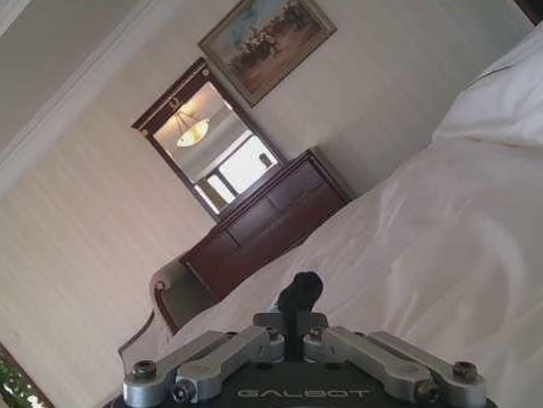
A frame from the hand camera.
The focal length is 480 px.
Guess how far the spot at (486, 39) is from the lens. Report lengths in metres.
3.03 m
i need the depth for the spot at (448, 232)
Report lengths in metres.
0.56 m
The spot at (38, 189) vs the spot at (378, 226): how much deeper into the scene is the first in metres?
2.91 m
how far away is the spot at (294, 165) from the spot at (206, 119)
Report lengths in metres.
0.87 m
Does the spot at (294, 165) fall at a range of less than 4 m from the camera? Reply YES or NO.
YES
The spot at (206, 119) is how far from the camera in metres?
3.43 m
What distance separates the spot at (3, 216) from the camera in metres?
3.85 m
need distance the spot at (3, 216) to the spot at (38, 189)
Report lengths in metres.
0.42 m
